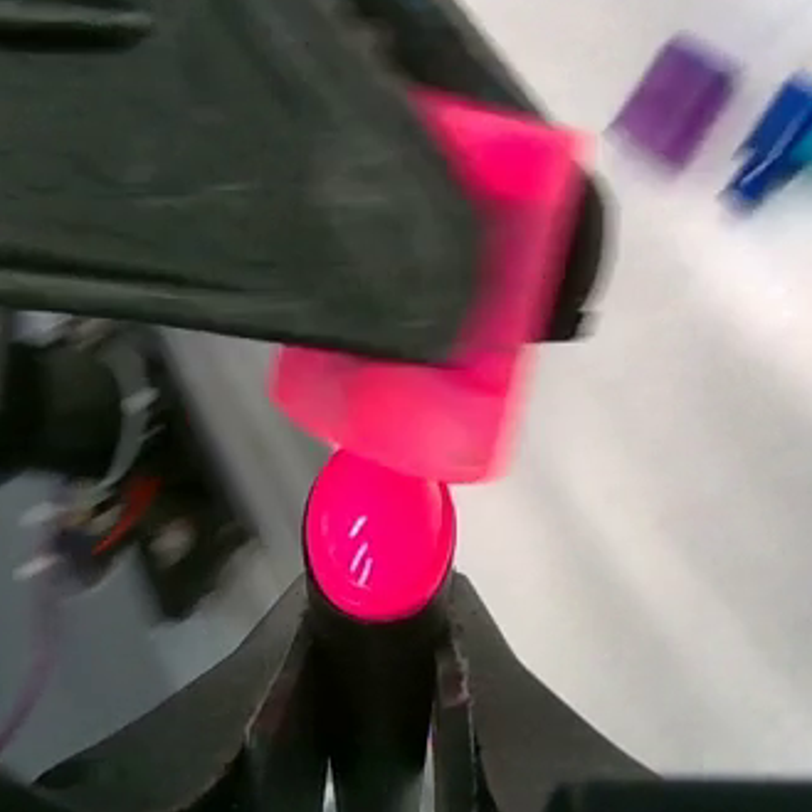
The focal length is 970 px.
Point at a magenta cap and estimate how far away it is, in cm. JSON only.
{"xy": [381, 524], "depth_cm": 10.0}
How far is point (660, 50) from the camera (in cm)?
28.0
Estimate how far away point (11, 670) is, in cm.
49.6
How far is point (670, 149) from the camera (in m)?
0.27
